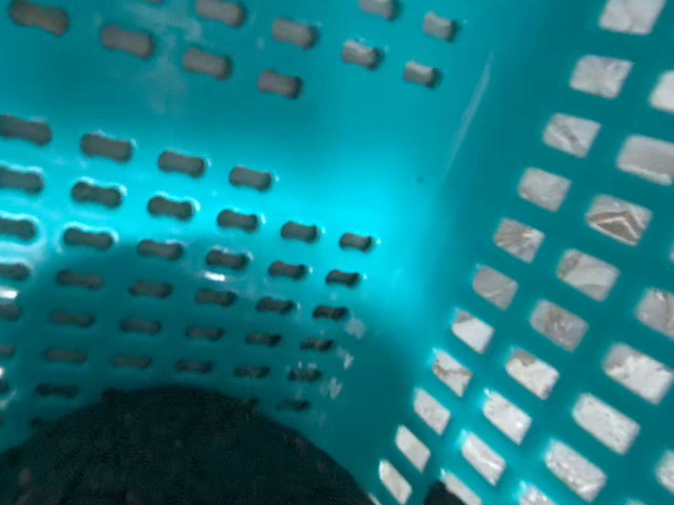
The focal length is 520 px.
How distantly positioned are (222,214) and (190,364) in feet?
0.128

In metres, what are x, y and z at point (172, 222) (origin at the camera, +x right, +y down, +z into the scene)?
(-0.037, -0.006, 0.111)

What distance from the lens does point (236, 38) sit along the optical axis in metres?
0.101

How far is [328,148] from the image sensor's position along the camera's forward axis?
0.123 metres

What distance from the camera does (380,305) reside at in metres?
0.151

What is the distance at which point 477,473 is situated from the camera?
5.94 inches

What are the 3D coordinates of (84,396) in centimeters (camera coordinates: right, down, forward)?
(-6.3, 3.4, 11.9)

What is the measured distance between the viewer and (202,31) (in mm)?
98

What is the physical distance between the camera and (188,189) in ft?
0.360

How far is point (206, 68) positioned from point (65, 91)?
2.9 centimetres

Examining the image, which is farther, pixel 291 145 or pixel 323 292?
pixel 323 292

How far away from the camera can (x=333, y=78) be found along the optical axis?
0.116 metres

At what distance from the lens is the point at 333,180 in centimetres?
12.7

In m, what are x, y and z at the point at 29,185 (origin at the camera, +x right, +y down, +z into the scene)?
(-0.063, -0.013, 0.094)

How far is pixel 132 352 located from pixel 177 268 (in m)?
0.024

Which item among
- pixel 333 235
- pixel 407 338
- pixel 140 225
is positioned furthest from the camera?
pixel 407 338

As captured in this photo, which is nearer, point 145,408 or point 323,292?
point 145,408

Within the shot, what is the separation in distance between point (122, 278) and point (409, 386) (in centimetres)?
9.1

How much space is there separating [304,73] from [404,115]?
28mm

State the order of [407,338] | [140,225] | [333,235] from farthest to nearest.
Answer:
1. [407,338]
2. [333,235]
3. [140,225]

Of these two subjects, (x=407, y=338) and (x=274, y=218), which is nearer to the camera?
(x=274, y=218)

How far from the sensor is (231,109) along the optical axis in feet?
0.353

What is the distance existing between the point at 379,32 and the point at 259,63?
27mm
